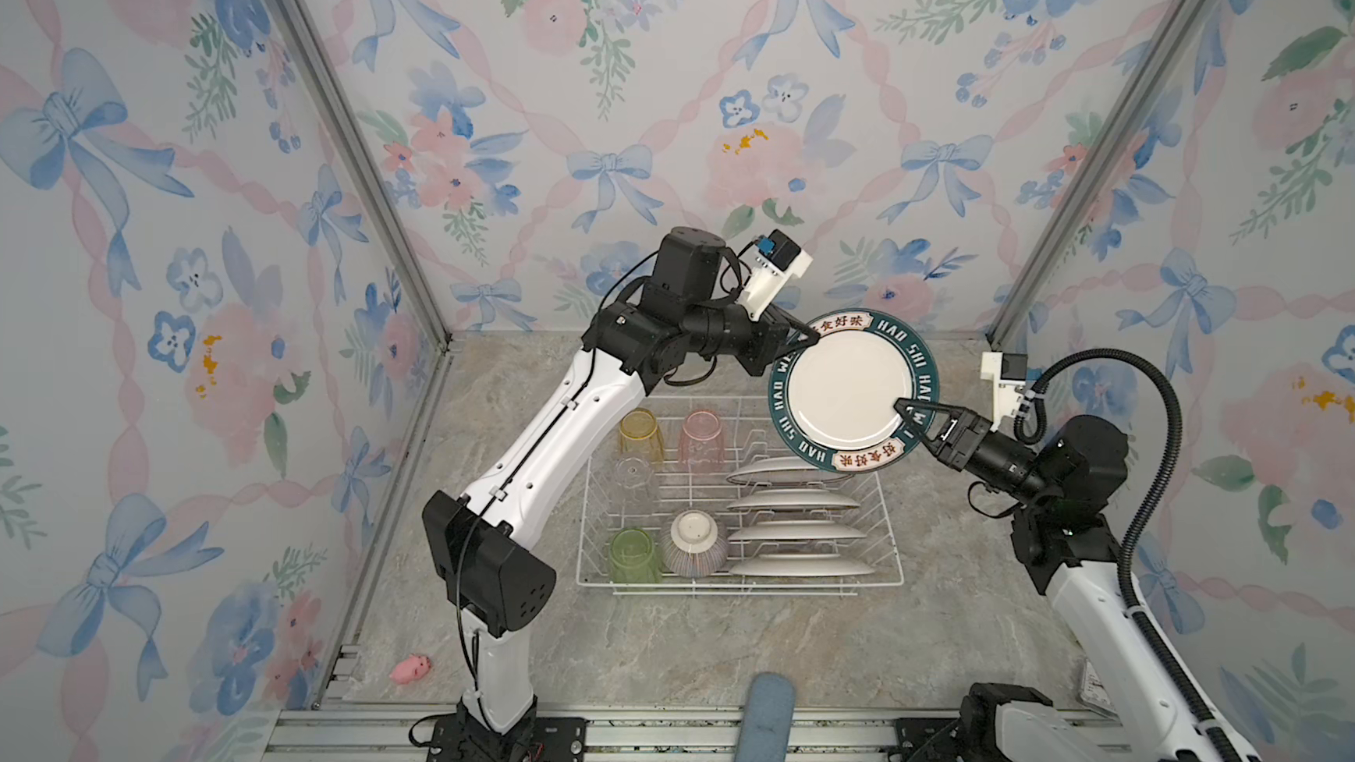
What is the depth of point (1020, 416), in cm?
65.2
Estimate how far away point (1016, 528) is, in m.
0.604
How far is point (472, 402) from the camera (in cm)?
112.2
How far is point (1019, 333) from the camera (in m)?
1.210
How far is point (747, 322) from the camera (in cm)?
62.9
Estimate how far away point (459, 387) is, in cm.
114.6
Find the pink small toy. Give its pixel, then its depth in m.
(412, 664), 0.810 m
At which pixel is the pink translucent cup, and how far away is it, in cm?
(699, 451), 95.9 cm
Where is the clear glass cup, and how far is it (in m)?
(632, 483), 0.864 m
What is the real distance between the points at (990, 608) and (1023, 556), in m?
0.347
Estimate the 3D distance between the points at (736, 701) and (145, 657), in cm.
66.2
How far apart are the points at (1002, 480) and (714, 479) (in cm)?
47.5
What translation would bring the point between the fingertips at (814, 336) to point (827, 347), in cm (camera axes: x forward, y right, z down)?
0.1, 1.6, 1.3
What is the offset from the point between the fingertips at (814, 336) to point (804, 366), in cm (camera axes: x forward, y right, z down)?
0.0, -1.1, 3.7
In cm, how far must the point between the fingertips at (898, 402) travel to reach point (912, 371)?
4.1
